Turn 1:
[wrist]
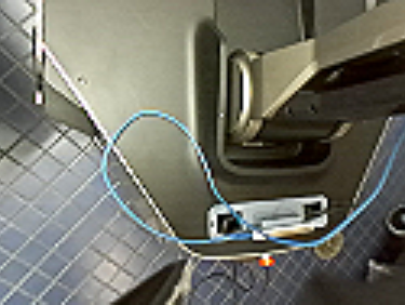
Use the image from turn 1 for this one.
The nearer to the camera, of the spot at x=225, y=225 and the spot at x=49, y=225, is the spot at x=225, y=225.
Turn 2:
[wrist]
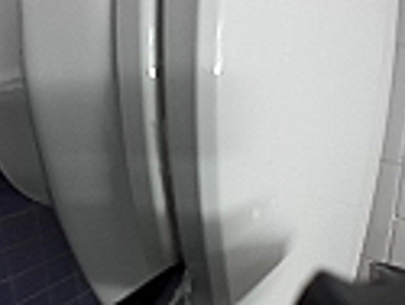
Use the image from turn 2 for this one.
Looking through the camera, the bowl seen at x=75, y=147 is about 5.1in away.
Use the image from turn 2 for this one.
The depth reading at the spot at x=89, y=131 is 4.9in.
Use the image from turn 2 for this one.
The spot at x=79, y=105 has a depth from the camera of 4.8in.
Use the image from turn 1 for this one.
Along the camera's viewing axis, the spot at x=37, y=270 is 26.0in out.
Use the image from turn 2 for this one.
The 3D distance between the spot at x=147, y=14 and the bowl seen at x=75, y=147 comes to 2.6in.
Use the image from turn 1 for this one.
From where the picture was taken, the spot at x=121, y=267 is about 28.4in away.
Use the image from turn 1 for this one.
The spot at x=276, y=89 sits 12.8in from the camera.
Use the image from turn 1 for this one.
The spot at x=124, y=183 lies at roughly 27.0in from the camera.
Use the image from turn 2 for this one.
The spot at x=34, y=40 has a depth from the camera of 4.9in.
